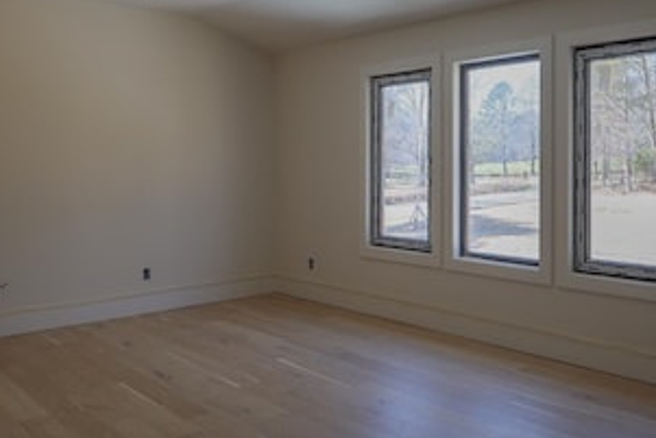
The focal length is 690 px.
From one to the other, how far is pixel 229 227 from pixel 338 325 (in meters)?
1.65

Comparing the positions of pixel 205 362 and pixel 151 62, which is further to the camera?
pixel 151 62

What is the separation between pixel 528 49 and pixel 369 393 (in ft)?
8.31

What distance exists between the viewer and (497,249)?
202 inches

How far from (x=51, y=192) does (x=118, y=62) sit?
123cm

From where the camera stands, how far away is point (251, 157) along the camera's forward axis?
22.1 ft

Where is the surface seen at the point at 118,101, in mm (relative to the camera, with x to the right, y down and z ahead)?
(-1780, -1011, 5787)

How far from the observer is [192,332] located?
5.37 metres

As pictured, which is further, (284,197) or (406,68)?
(284,197)

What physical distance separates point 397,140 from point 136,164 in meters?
2.27

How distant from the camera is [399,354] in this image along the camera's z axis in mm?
4787

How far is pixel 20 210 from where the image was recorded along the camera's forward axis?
5339 mm

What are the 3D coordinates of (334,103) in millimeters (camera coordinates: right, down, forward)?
(59, -1069, 6243)

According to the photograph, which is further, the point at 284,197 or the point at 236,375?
the point at 284,197

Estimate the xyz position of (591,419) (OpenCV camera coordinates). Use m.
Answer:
(1.34, 1.01, 3.59)

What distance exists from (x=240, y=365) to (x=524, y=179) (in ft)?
7.71

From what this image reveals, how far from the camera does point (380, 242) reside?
6018 mm

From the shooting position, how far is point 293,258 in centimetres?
684

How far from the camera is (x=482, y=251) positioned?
17.2 feet

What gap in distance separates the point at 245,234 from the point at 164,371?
8.24 feet

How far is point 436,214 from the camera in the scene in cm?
541

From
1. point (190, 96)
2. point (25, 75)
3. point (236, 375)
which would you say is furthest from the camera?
point (190, 96)

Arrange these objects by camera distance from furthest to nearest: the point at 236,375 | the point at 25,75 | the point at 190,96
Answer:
the point at 190,96, the point at 25,75, the point at 236,375
